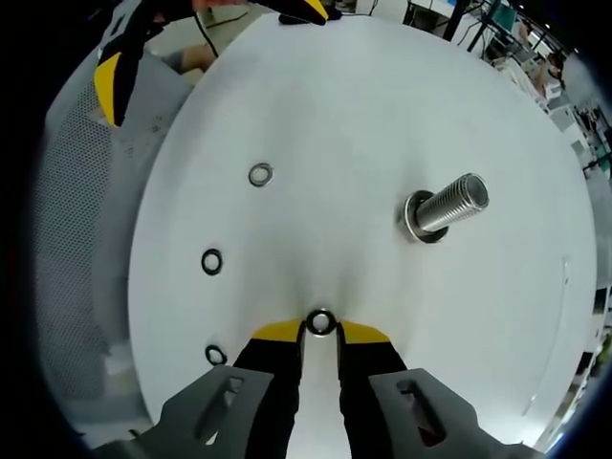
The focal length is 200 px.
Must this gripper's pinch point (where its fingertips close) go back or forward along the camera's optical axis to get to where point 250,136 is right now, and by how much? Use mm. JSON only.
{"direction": "forward", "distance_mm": 23}

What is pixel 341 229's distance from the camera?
0.13m

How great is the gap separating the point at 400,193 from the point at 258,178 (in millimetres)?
104

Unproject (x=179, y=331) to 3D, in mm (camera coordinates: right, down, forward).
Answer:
(-106, 77, 122)

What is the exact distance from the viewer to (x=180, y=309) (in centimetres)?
12.5

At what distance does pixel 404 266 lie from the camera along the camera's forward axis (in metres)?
0.13

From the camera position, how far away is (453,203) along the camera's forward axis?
0.256 ft

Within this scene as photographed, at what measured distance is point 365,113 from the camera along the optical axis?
0.494 ft

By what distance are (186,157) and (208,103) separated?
0.227ft

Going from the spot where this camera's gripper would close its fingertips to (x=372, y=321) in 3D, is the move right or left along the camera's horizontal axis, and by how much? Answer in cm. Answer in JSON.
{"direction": "right", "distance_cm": 3.5}

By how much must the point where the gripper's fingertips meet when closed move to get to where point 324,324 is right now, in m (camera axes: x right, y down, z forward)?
(0.004, -0.004, -0.004)

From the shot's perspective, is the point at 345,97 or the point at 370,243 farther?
the point at 345,97

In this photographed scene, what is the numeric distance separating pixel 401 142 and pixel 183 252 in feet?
0.64

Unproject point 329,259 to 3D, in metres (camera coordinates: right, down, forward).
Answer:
(0.011, 0.016, 0.129)

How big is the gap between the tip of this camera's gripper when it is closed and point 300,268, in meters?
0.04

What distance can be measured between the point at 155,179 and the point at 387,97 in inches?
9.39

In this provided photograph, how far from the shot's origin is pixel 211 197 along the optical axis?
140 mm

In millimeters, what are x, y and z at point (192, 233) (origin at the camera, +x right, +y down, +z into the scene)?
(-91, 0, 135)

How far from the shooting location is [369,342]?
7.9cm

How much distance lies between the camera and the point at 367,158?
14.2cm

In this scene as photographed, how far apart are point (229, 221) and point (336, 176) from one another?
0.269 feet

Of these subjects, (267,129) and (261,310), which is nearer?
(261,310)

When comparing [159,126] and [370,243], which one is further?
[159,126]

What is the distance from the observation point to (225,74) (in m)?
0.17

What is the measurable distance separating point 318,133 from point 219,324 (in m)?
0.16
